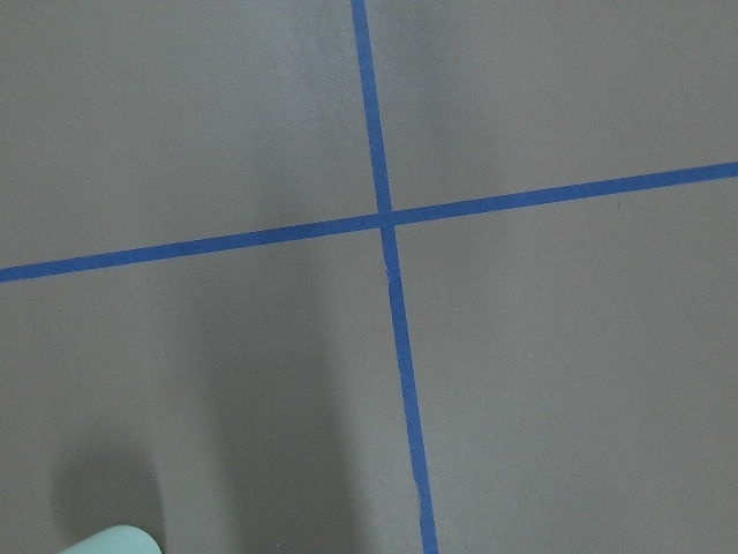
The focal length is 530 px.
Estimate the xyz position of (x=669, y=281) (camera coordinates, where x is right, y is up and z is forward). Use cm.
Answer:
(20.8, -0.4, 36.8)

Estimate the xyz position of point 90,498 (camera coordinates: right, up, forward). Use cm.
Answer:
(-19.8, -15.9, 37.7)

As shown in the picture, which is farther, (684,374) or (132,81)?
(132,81)

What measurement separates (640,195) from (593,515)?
0.732 ft

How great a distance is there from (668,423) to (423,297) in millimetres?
188

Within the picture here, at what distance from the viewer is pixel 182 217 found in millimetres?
383

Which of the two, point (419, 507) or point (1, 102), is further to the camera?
point (1, 102)

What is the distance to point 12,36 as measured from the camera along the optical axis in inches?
15.53

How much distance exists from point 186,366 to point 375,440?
14.4cm

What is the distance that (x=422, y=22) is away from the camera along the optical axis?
1.256 feet

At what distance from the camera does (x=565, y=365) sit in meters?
0.369

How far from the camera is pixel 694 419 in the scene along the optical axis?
1.195 ft

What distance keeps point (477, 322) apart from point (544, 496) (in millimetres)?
128

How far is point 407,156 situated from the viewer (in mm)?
379

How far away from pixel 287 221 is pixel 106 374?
0.170 metres

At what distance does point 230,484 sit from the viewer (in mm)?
374

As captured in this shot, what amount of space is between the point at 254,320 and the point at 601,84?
0.975 ft

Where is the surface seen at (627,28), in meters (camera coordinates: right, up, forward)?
(0.184, 0.175, 0.376)

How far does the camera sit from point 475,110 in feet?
1.242

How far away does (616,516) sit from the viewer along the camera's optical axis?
363 mm
